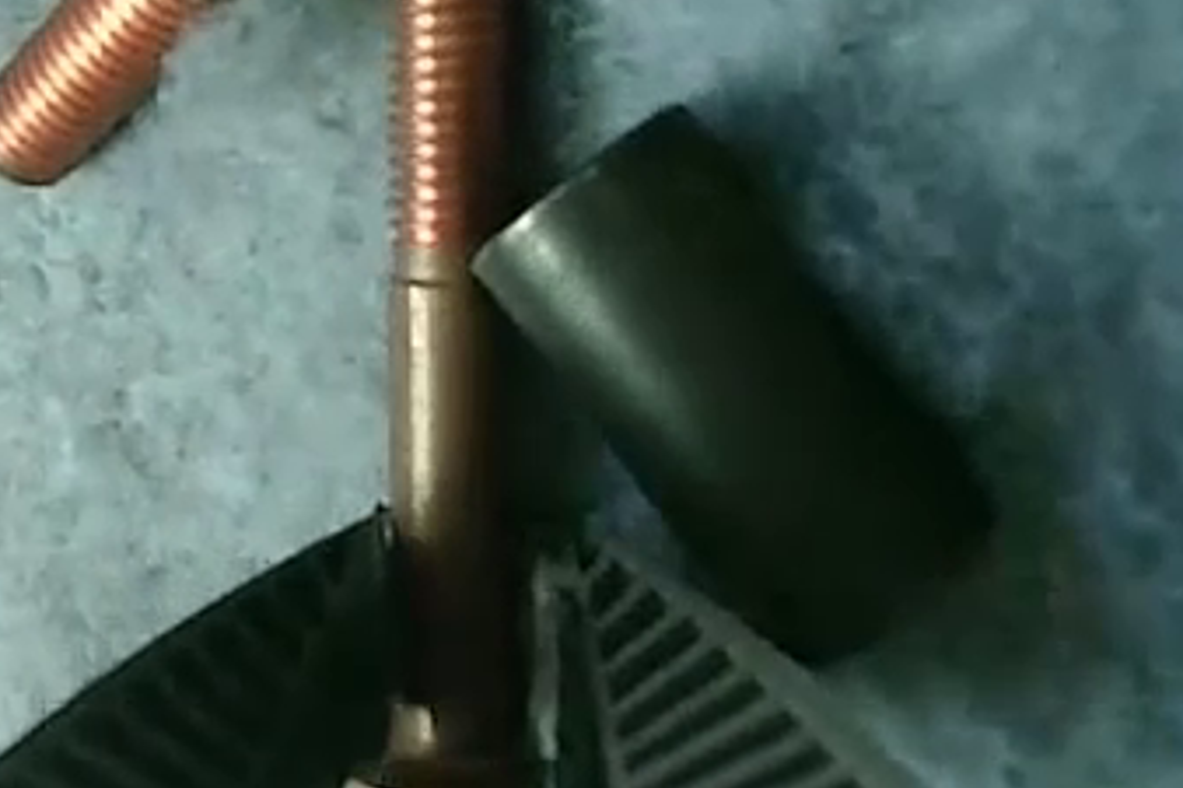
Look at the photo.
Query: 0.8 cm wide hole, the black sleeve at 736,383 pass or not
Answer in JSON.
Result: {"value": false}
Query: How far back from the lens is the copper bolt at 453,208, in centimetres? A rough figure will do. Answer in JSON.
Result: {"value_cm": 11}
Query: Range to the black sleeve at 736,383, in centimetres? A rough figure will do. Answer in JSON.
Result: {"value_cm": 10}
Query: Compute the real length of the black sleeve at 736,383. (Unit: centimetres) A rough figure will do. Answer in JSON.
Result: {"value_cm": 3}
